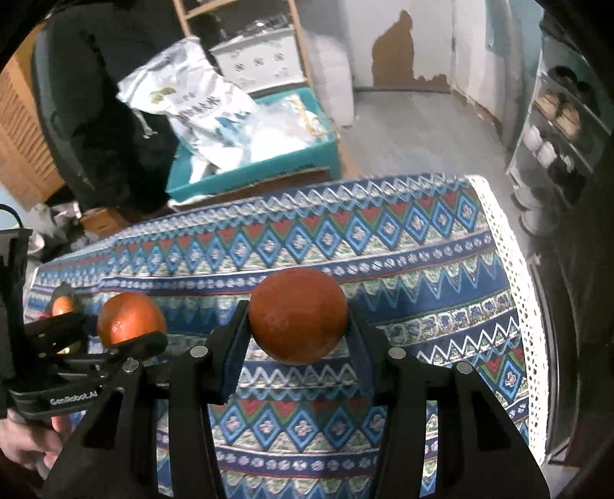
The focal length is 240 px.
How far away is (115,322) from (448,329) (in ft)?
0.97

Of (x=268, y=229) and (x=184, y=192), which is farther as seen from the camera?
(x=184, y=192)

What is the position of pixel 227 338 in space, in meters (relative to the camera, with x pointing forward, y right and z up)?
(0.084, -0.027, -0.035)

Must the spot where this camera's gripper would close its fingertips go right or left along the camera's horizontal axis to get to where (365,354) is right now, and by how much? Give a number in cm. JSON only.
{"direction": "right", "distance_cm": 2.4}

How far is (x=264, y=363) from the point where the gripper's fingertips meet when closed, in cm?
13.2

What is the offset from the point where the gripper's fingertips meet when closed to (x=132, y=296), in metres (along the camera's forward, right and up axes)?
(0.025, -0.134, -0.002)

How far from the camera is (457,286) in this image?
21.0cm

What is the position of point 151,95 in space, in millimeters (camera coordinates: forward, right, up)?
(338, -295, 312)

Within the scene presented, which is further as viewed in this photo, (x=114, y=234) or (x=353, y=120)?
(x=353, y=120)

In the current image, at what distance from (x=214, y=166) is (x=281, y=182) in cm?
18.1

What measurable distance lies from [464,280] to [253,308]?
22.8 cm

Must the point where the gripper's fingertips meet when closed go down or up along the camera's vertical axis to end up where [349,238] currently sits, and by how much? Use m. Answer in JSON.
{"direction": "up", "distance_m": 0.048}

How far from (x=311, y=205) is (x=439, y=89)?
63.92 inches

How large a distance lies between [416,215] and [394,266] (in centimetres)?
7.0

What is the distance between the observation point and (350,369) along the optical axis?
0.669ft

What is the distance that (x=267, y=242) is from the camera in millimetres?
288

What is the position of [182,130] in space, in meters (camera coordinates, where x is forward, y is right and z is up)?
(0.420, -0.245, 0.253)

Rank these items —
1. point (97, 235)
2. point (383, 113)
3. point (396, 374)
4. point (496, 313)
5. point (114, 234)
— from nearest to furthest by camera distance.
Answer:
point (396, 374) → point (496, 313) → point (114, 234) → point (97, 235) → point (383, 113)

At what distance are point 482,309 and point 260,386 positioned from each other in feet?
0.80

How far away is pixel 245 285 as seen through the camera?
0.27 m

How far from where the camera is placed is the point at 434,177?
0.853 ft

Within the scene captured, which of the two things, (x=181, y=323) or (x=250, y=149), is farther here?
(x=250, y=149)

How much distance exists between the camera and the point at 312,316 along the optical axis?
0.09 m

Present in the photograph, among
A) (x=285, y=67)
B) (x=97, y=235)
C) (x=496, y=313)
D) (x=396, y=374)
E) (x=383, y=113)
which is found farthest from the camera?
(x=383, y=113)

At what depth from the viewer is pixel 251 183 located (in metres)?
0.44

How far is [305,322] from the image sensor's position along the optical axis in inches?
3.59

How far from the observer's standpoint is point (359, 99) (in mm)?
1163
